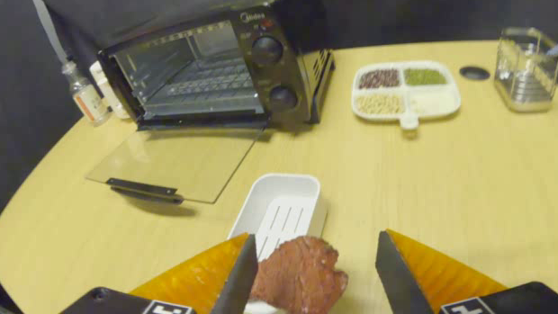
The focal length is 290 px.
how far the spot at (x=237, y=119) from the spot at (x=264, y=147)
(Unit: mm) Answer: approximately 65 mm
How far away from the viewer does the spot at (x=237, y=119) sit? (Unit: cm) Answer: approximately 42.4 cm
